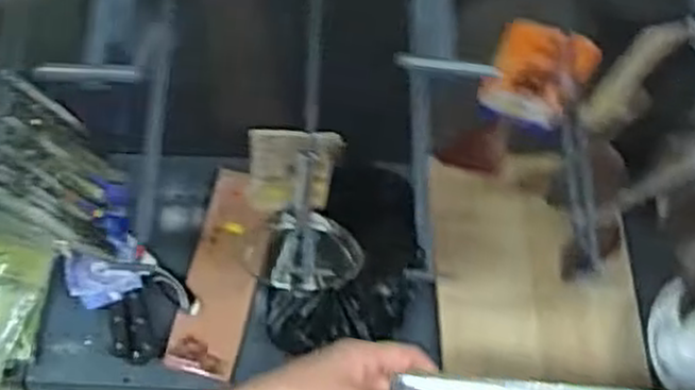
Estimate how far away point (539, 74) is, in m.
0.796
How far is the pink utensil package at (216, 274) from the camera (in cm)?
133.9
